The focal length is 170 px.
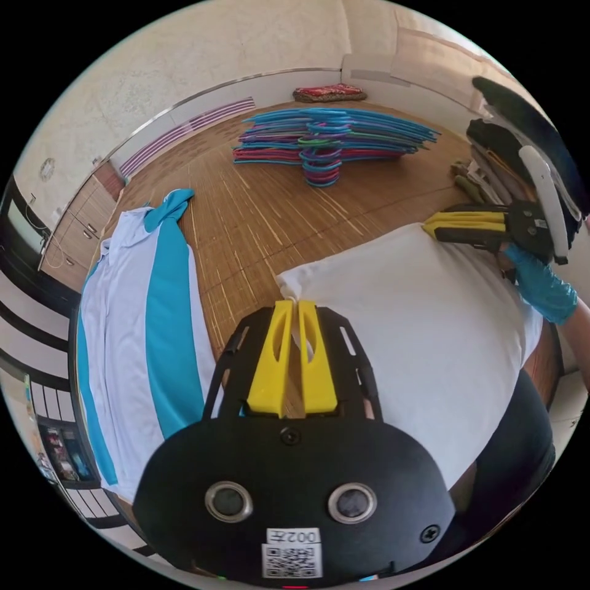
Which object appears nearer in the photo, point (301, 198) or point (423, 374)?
point (423, 374)

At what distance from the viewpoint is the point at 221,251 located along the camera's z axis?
0.794 feet

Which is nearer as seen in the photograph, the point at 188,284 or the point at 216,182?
the point at 188,284

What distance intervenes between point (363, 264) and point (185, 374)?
260 mm

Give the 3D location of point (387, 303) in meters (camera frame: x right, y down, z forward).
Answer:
(0.102, 0.004, 0.185)

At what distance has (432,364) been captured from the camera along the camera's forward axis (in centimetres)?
15.1

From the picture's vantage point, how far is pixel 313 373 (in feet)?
0.24

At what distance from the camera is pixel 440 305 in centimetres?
17.4

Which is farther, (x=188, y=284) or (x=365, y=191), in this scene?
(x=365, y=191)

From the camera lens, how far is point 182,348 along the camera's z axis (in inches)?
7.35

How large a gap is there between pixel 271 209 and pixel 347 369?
27.3 centimetres

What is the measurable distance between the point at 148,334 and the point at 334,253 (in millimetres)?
298

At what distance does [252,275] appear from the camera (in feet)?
0.71

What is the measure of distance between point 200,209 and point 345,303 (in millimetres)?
349

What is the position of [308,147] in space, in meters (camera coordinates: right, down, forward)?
(0.014, -0.227, 0.199)

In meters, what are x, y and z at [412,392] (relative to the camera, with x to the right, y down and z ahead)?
(0.119, 0.096, 0.143)

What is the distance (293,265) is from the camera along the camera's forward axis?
0.21m

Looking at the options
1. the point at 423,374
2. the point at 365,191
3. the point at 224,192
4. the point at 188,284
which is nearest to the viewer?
the point at 423,374

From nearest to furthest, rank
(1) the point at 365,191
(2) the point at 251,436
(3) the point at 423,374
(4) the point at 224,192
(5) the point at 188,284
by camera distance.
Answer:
(2) the point at 251,436
(3) the point at 423,374
(5) the point at 188,284
(1) the point at 365,191
(4) the point at 224,192

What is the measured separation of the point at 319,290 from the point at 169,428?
26.3cm

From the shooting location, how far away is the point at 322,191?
0.27 meters

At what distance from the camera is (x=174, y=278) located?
23.1cm

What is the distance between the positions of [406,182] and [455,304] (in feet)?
0.89
